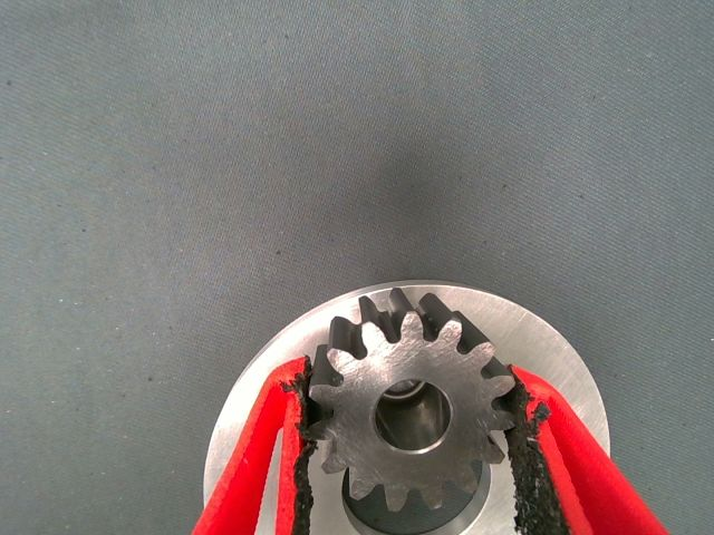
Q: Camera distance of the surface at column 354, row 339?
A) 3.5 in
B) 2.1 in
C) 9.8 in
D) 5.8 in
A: A)
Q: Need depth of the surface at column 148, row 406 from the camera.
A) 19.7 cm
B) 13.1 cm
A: B)
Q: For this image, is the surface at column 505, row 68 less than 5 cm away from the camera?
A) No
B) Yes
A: A)
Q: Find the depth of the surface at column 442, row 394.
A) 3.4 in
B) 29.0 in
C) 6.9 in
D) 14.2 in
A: A)
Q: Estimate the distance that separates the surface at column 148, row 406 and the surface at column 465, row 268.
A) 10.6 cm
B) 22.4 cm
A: A)
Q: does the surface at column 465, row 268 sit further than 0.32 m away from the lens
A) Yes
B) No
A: B)
